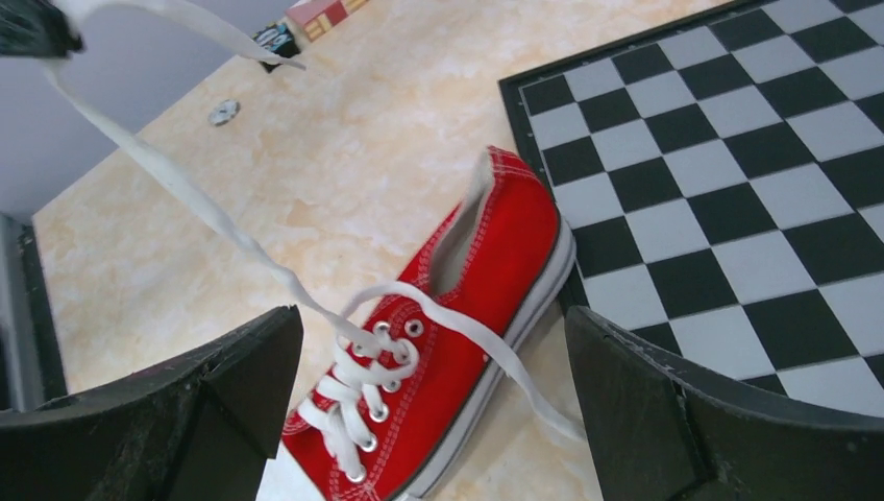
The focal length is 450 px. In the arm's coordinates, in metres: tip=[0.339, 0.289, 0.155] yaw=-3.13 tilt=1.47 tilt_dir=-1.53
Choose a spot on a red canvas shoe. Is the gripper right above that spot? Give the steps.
Red canvas shoe: at (378, 428)
Going straight down, the gripper lands at: (504, 419)
Error right in the image ~ -0.058 m
Error up in the image ~ -0.010 m
Image right, in the arm's axes = (cos(yaw), sin(yaw)) = (cos(-3.13), sin(-3.13)) = (-1.000, -0.012)
Image up, in the arm's axes = (-sin(yaw), cos(yaw)) = (0.012, -1.000)
Move = error right * image right + error up * image up = -0.058 * (-1.000, -0.012) + (-0.010) * (0.012, -1.000) = (0.058, 0.011) m
Target = tip + move = (0.339, 0.289) + (0.058, 0.011) = (0.397, 0.300) m
Distance to move = sqrt(0.058**2 + 0.011**2) = 0.059 m
Lined up (within 0.02 m)? 0.059 >= 0.02, so no
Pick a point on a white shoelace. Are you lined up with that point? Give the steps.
White shoelace: at (358, 380)
Going straight down, the gripper lands at: (504, 419)
Error right in the image ~ -0.067 m
Error up in the image ~ 0.012 m
Image right, in the arm's axes = (cos(yaw), sin(yaw)) = (cos(-3.13), sin(-3.13)) = (-1.000, -0.012)
Image up, in the arm's axes = (-sin(yaw), cos(yaw)) = (0.012, -1.000)
Move = error right * image right + error up * image up = -0.067 * (-1.000, -0.012) + 0.012 * (0.012, -1.000) = (0.067, -0.011) m
Target = tip + move = (0.339, 0.289) + (0.067, -0.011) = (0.406, 0.278) m
Distance to move = sqrt(0.067**2 + (-0.011)**2) = 0.068 m
Lined up (within 0.02 m)? 0.068 >= 0.02, so no
